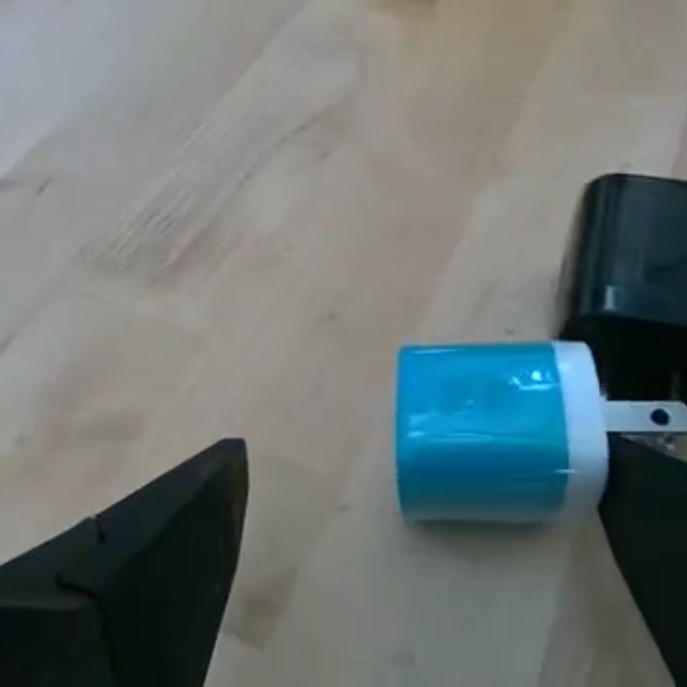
Q1. Tallying items from right to left across the image, does the black charger block at pixel (x=653, y=287) get tallied before the blue plug adapter?
A1. Yes

Q2. If I exchange the positions of the black charger block at pixel (x=653, y=287) and the blue plug adapter, which way does the blue plug adapter travel in this photo, left or right?
A2. Right

